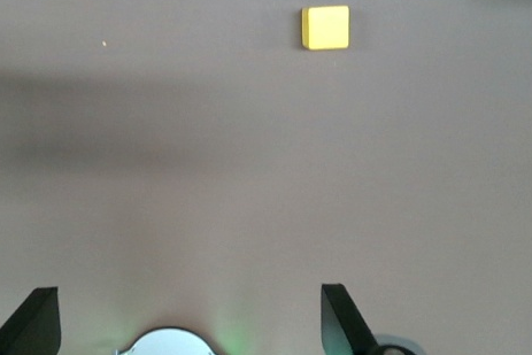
[request] Planning a pinch grasp: is the yellow block narrower than the 0.99 inches finger gap?
A: Yes
B: No
[reply] B
[request] Report the depth value at the yellow block.
A: 10 inches
B: 22 inches
[reply] B
